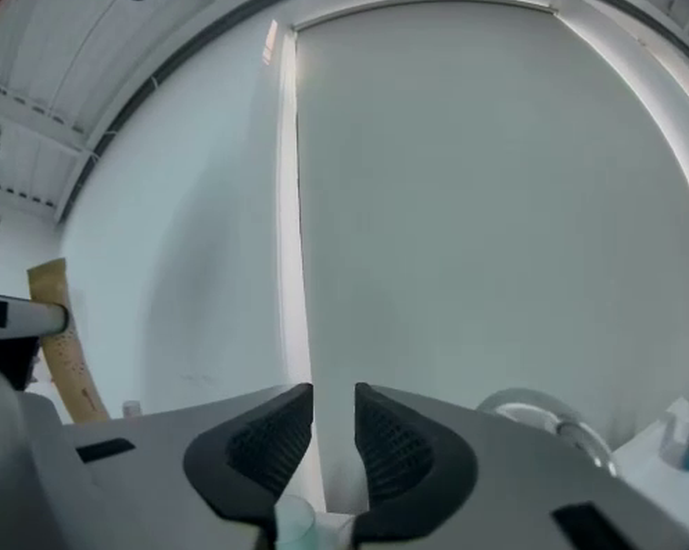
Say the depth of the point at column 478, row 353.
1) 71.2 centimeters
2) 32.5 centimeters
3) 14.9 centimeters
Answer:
2
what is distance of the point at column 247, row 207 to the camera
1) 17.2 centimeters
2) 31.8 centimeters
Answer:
2
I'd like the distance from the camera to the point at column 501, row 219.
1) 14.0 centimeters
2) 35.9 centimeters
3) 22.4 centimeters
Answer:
2
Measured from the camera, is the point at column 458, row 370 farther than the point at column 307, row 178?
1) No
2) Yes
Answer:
1
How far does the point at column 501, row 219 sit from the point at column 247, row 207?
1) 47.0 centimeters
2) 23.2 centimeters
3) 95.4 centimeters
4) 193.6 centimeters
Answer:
1
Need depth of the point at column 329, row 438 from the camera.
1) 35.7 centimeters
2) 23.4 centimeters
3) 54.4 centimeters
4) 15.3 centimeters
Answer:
1
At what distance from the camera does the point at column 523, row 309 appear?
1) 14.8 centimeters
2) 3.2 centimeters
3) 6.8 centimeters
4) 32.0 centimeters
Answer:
4
